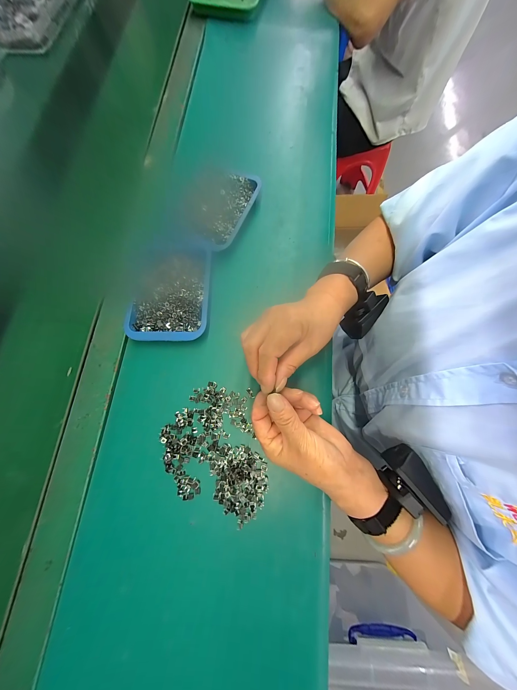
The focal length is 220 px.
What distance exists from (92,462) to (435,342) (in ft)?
1.38

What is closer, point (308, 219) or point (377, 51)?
point (308, 219)

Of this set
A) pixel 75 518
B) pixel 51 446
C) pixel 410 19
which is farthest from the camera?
pixel 410 19

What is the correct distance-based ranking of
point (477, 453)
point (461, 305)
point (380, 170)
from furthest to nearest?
point (380, 170)
point (461, 305)
point (477, 453)

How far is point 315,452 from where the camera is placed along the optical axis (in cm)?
20.1

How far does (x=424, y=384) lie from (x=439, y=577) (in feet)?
0.61

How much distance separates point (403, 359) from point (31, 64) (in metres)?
1.02

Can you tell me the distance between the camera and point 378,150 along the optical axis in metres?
0.89

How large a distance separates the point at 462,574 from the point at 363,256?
34.9 centimetres

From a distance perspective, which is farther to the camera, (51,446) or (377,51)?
(377,51)

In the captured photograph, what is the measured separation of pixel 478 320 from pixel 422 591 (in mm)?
267

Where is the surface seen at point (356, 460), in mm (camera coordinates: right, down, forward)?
(101, 119, 224)

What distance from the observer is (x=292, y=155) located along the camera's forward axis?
0.41 m

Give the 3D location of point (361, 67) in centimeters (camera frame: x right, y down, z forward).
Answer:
(32.9, -88.4, 69.1)

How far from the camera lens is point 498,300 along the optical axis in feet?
0.53

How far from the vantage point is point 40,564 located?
256 millimetres

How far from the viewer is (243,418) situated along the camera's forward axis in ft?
0.95

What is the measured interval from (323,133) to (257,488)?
2.023 feet

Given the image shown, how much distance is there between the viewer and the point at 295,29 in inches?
20.34

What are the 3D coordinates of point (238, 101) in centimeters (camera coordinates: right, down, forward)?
(-5.7, -68.1, 60.7)

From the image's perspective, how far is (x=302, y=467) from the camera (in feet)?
0.68

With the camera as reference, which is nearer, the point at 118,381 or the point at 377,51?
the point at 118,381
